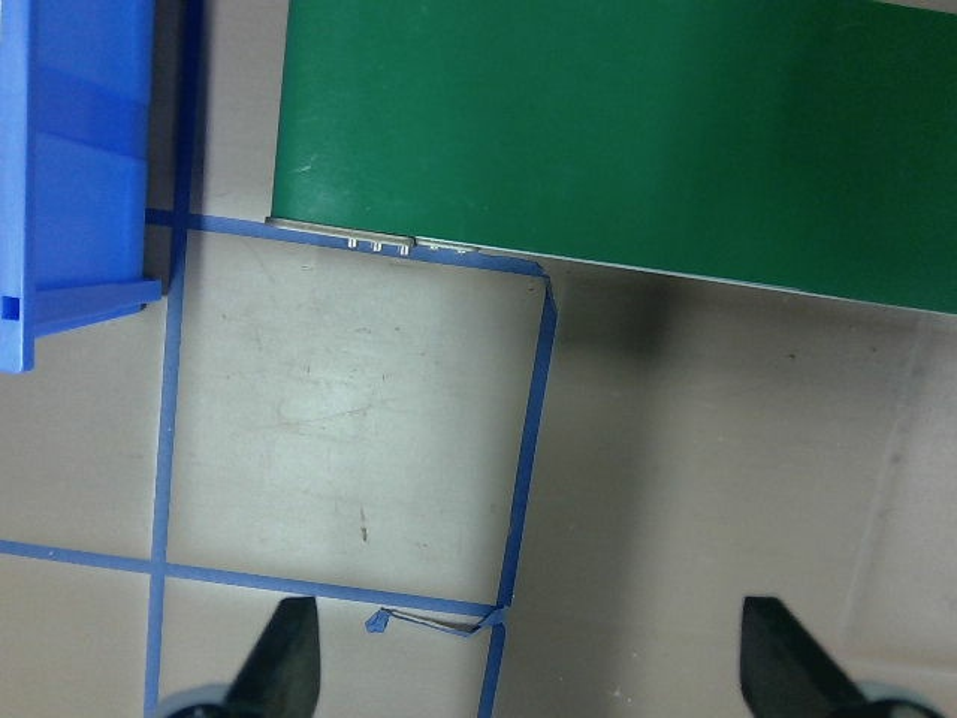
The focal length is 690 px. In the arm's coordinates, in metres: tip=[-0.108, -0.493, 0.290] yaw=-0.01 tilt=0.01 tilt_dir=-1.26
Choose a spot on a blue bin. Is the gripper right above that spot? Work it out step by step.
Blue bin: pixel (75, 56)
Where the gripper would land: (502, 391)
Offset right in the picture ≈ -0.208 m
Offset up in the picture ≈ 0.189 m
Picture right, in the arm's axes = (cos(yaw), sin(yaw)) = (cos(-0.01), sin(-0.01)) = (1.000, -0.010)
Picture up, in the arm's axes = (-sin(yaw), cos(yaw)) = (0.010, 1.000)
Move = offset right × picture right + offset up × picture up = -0.208 × (1.000, -0.010) + 0.189 × (0.010, 1.000) = (-0.206, 0.191) m
New position = tip + move = (-0.108, -0.493) + (-0.206, 0.191) = (-0.314, -0.302) m
Length of the move = √((-0.206)² + 0.191²) = 0.281 m
Lined up (within 0.02 m)? 0.281 ≥ 0.02, so no
